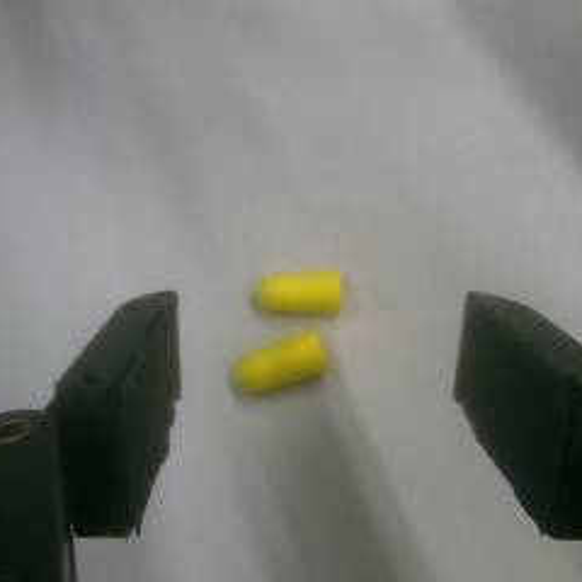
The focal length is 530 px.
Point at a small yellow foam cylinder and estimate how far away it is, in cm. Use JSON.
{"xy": [287, 362], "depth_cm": 13.7}
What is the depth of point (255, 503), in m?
0.133
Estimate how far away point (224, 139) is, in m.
0.183
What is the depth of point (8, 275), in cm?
15.9
